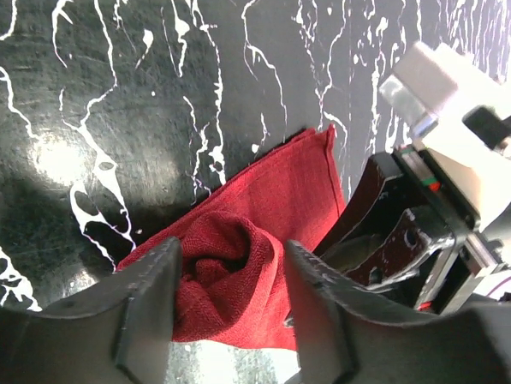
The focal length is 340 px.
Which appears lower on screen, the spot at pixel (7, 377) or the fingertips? The spot at pixel (7, 377).
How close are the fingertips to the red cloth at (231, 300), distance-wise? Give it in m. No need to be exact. About 0.03m.
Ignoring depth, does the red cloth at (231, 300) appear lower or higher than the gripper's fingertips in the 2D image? Lower.
